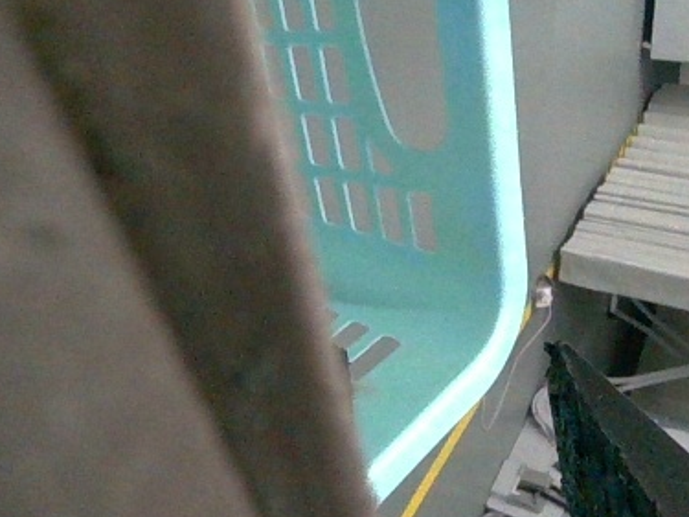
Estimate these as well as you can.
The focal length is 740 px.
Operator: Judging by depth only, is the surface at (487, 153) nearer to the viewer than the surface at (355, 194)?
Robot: Yes.
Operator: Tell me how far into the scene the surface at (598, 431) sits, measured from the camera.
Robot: 8.2 cm.
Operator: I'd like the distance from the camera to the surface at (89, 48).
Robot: 10.9 cm.
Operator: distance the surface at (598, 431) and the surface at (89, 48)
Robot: 8.8 cm.
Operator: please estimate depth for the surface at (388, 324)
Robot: 31.6 cm.
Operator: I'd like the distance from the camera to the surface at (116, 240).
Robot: 11.1 cm.
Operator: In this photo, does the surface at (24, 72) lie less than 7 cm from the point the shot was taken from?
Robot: No.
